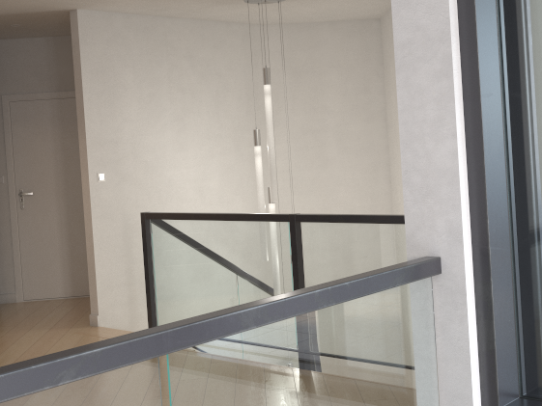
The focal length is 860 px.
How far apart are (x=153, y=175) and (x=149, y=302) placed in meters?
1.60

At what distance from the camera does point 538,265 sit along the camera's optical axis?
2.47m

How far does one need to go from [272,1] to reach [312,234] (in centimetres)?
264

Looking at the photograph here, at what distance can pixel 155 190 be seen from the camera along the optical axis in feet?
25.7

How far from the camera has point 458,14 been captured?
7.96ft

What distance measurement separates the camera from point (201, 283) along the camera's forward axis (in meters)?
6.20

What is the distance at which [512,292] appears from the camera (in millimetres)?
2528

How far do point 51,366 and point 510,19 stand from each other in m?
1.62

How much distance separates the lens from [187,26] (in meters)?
8.11

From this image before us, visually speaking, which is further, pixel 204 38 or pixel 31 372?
pixel 204 38

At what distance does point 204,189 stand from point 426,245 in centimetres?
585

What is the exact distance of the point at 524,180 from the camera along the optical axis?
247 cm

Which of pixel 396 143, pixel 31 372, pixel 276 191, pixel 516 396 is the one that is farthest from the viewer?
pixel 396 143

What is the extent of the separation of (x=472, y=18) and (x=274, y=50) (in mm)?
6589

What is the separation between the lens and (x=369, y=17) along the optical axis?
8.76 metres

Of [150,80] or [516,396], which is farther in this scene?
[150,80]

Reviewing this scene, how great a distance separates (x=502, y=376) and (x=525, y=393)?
12cm

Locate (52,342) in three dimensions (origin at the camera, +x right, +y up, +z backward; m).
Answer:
(-1.72, -1.10, -6.92)

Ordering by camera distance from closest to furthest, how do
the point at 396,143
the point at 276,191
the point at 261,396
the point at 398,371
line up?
the point at 261,396 < the point at 398,371 < the point at 276,191 < the point at 396,143

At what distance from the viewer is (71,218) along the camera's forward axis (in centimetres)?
895

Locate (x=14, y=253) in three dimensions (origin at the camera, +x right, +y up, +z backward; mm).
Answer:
(-2626, -509, -8953)

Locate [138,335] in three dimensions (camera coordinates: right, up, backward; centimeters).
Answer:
(-26, -26, -173)

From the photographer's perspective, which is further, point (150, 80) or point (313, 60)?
point (313, 60)
